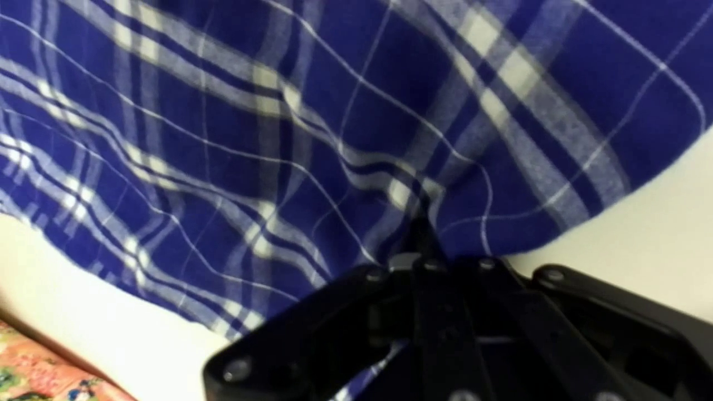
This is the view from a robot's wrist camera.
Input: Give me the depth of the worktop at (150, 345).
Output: roughly 33.5 centimeters
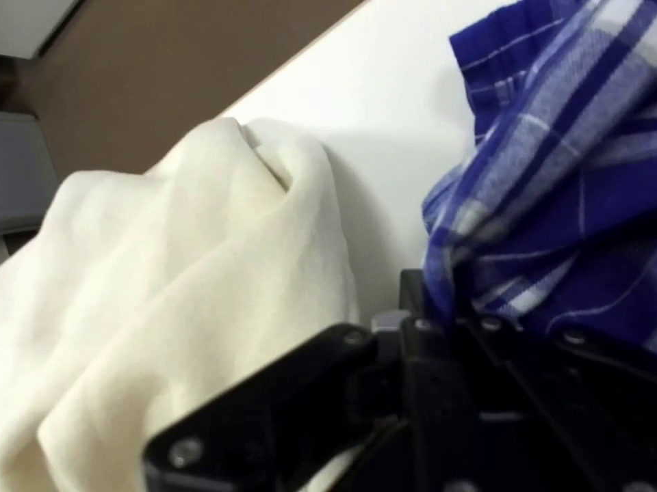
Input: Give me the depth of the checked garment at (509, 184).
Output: roughly 15.6 centimeters
